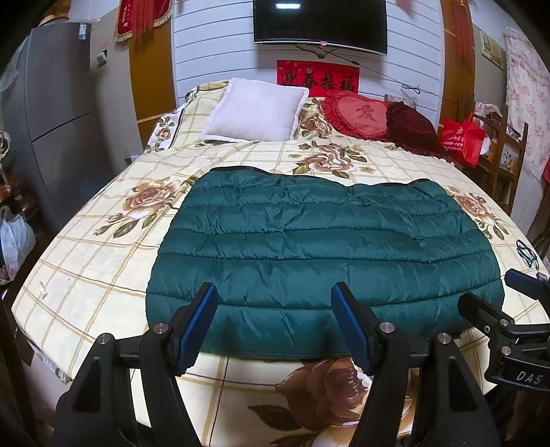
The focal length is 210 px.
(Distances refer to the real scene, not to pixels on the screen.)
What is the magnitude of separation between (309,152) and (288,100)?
0.356 metres

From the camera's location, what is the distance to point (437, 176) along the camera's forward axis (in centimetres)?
57.5

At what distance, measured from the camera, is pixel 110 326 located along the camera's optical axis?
201 mm

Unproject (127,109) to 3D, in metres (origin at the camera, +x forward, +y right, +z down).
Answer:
(1.038, -1.044, -0.857)

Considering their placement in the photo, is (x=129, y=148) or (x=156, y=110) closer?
(x=156, y=110)

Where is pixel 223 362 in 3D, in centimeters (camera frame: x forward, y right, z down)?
(18.6, -5.4, 13.8)

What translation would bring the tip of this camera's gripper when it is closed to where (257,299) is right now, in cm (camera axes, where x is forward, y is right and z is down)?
(3.3, -1.4, 2.0)

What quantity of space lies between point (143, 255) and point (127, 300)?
9.2cm

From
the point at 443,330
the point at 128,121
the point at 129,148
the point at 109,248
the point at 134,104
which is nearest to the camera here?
the point at 443,330

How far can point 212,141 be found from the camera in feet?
2.702

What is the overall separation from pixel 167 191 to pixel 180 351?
50.6 centimetres

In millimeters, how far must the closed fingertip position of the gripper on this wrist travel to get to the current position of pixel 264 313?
43

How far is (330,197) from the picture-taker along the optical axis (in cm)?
24.6

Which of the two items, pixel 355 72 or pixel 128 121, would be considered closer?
pixel 355 72

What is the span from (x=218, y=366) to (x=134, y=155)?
1653 millimetres

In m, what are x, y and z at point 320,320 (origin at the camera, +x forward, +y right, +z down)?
(0.154, 0.036, 0.071)

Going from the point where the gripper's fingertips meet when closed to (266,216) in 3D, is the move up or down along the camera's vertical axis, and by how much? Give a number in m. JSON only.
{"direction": "up", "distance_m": 0.051}

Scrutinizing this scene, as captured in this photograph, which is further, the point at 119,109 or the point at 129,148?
the point at 129,148

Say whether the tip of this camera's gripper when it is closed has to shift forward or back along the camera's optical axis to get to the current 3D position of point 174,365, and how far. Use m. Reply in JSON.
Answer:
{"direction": "back", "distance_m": 0.073}

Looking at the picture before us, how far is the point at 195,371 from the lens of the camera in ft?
0.572

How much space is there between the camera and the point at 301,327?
154 millimetres

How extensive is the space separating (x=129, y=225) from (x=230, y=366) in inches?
14.33

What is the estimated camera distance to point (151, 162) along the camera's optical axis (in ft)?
1.996

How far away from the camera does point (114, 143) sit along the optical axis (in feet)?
3.927

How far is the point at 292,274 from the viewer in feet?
0.563

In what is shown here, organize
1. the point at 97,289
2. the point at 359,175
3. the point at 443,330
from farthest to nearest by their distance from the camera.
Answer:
1. the point at 359,175
2. the point at 97,289
3. the point at 443,330

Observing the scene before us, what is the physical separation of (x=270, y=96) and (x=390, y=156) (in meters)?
0.571
